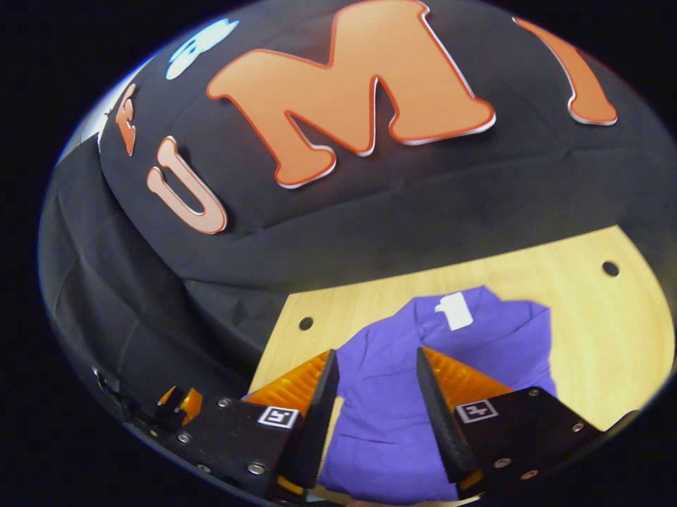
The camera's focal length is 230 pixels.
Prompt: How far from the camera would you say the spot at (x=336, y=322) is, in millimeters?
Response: Somewhere near 583 millimeters.

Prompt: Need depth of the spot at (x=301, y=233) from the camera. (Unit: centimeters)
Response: It's 48.1 centimeters away.

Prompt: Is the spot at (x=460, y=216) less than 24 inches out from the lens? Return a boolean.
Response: true

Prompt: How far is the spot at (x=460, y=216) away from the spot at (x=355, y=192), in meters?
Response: About 0.198 meters, straight-line.

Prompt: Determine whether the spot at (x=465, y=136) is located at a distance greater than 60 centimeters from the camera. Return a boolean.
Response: false

